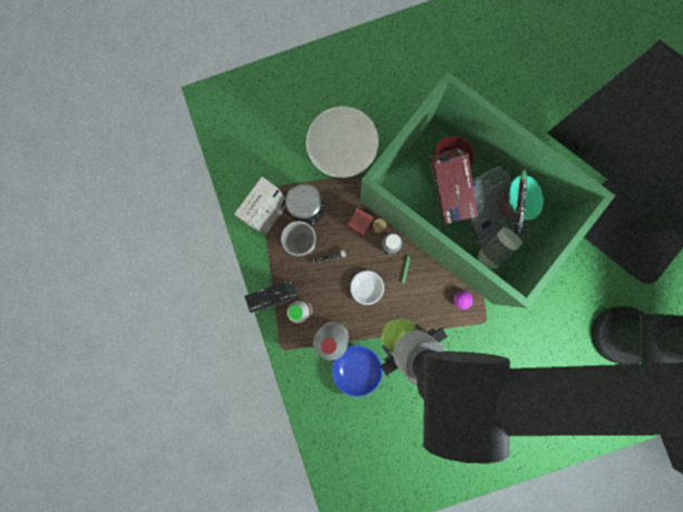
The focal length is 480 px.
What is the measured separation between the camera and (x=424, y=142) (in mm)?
1114

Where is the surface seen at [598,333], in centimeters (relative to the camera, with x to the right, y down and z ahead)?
(55.4, 16.7, 104.4)

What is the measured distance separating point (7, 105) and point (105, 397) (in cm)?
131.6

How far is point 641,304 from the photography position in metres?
1.079

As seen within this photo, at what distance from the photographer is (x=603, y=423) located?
1.626 feet

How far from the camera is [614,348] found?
1040 mm

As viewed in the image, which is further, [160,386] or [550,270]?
[160,386]

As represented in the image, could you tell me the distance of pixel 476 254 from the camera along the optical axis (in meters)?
1.093

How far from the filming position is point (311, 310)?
1.091 m

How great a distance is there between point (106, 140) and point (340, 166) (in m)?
1.386

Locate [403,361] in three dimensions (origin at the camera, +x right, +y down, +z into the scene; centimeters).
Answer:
(8.8, 15.0, 69.1)

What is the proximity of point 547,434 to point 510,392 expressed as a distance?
0.060 m

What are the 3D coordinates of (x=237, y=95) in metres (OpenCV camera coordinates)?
(-0.245, -0.380, 1.139)

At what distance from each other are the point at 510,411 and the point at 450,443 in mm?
72

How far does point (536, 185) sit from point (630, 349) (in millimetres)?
380

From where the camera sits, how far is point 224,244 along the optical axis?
6.539 feet

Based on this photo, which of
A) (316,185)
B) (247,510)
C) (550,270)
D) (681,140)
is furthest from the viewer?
(247,510)

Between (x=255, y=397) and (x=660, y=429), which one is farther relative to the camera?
(x=255, y=397)

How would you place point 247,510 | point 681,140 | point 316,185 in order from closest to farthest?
1. point 681,140
2. point 316,185
3. point 247,510

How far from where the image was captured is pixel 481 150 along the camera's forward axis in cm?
106.8

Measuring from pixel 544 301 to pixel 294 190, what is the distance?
609 millimetres

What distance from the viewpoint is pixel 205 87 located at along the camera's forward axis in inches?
44.98

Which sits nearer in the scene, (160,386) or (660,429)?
(660,429)
